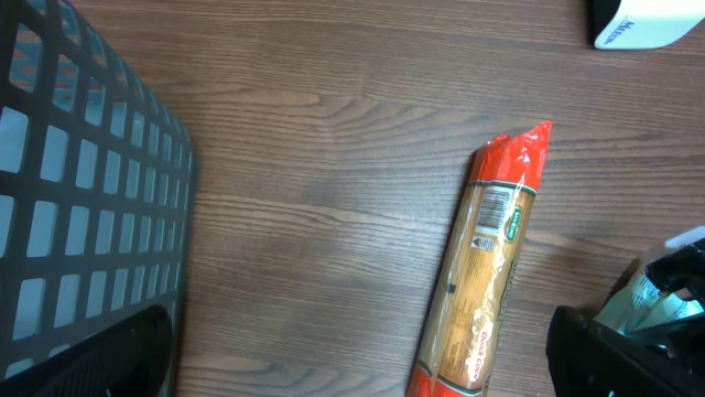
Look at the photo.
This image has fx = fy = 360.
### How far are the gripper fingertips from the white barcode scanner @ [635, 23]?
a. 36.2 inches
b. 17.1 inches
b

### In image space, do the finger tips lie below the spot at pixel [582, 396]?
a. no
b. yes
a

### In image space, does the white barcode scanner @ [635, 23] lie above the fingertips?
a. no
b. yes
b

